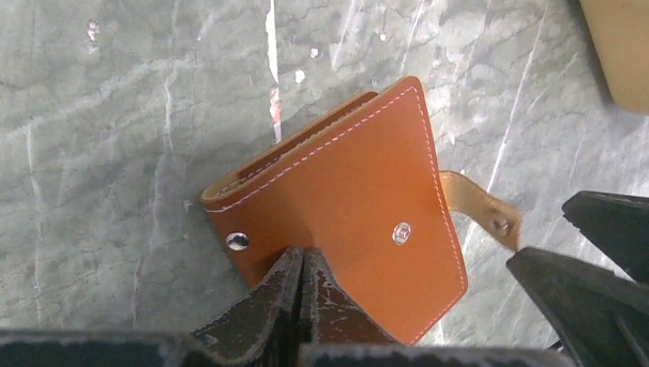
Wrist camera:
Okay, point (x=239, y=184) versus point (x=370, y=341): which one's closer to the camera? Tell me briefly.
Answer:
Point (x=370, y=341) is in front.
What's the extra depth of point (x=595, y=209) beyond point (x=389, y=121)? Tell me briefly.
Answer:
It's 2.8 cm farther away.
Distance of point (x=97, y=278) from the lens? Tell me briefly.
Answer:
Estimated at 12.3 cm.
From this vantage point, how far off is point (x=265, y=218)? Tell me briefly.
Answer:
13.6 cm from the camera.
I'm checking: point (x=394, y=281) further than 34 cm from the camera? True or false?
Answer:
False.
